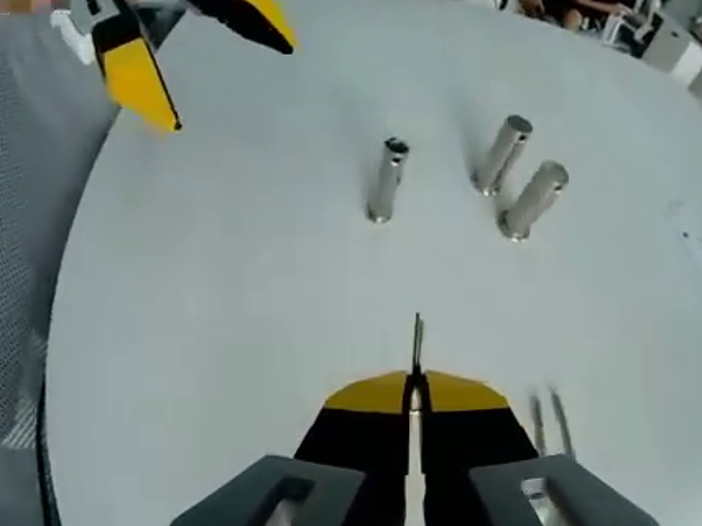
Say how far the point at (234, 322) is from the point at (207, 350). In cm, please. 2.2 cm
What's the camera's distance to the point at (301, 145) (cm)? 24.8 cm
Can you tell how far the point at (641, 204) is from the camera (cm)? 26.6 cm
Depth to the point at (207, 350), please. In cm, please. 17.7 cm
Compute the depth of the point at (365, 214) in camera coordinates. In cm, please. 22.6 cm
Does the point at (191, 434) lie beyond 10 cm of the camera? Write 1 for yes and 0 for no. 1
